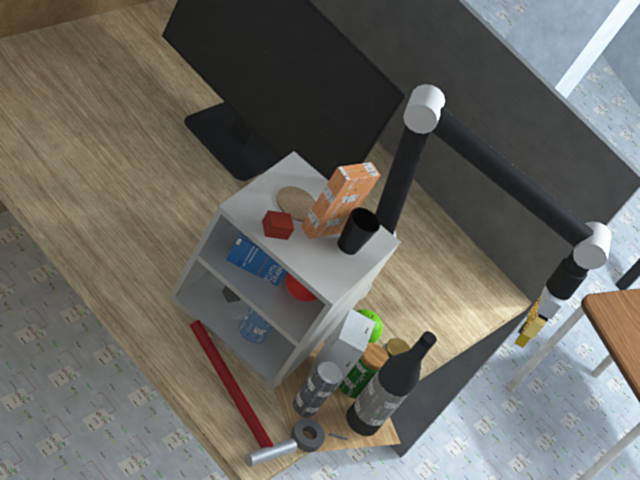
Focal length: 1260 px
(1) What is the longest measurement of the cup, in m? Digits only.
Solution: 0.09
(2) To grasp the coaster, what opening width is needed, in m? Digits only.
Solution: 0.07
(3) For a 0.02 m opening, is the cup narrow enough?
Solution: no
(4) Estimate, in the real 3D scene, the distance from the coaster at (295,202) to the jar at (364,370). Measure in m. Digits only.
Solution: 0.38
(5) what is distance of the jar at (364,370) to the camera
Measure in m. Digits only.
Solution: 2.59
